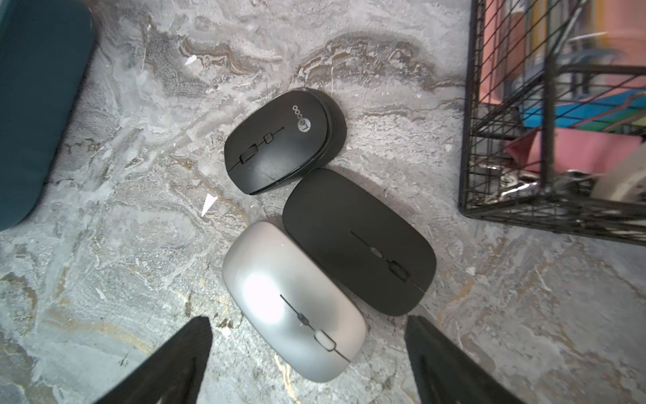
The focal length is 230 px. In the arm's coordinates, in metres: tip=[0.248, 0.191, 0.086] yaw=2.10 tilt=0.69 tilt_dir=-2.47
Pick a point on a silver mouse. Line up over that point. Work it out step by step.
Silver mouse: pixel (293, 300)
Where the gripper would land: (320, 301)
Offset right in the image ≈ -0.017 m
Offset up in the image ≈ 0.001 m
Image right, in the arm's axes = (cos(yaw), sin(yaw)) = (cos(2.10), sin(2.10)) = (-0.505, 0.863)
Image up, in the arm's axes = (-sin(yaw), cos(yaw)) = (-0.863, -0.505)
Move = offset right × image right + offset up × image up = -0.017 × (-0.505, 0.863) + 0.001 × (-0.863, -0.505) = (0.008, -0.015) m
Target = tip + move = (0.248, 0.191) + (0.008, -0.015) = (0.256, 0.176) m
Length of the move = √(0.008² + (-0.015)²) = 0.017 m
Lined up to begin with (within 0.02 m)? 0.017 < 0.02, so yes
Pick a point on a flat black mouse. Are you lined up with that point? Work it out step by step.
Flat black mouse: pixel (360, 241)
Where the gripper would land: (320, 301)
Offset right in the image ≈ 0.027 m
Offset up in the image ≈ 0.036 m
Image right, in the arm's axes = (cos(yaw), sin(yaw)) = (cos(2.10), sin(2.10)) = (-0.505, 0.863)
Image up, in the arm's axes = (-sin(yaw), cos(yaw)) = (-0.863, -0.505)
Move = offset right × image right + offset up × image up = 0.027 × (-0.505, 0.863) + 0.036 × (-0.863, -0.505) = (-0.045, 0.005) m
Target = tip + move = (0.248, 0.191) + (-0.045, 0.005) = (0.203, 0.196) m
Length of the move = √((-0.045)² + 0.005²) = 0.045 m
Lined up (within 0.02 m)? 0.045 ≥ 0.02, so no
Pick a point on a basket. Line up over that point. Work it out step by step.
Basket: pixel (524, 218)
Where the gripper would land: (320, 301)
Offset right in the image ≈ 0.143 m
Offset up in the image ≈ 0.052 m
Image right, in the arm's axes = (cos(yaw), sin(yaw)) = (cos(2.10), sin(2.10)) = (-0.505, 0.863)
Image up, in the arm's axes = (-sin(yaw), cos(yaw)) = (-0.863, -0.505)
Move = offset right × image right + offset up × image up = 0.143 × (-0.505, 0.863) + 0.052 × (-0.863, -0.505) = (-0.117, 0.097) m
Target = tip + move = (0.248, 0.191) + (-0.117, 0.097) = (0.131, 0.288) m
Length of the move = √((-0.117)² + 0.097²) = 0.152 m
Lined up to begin with (within 0.02 m)? 0.152 ≥ 0.02, so no
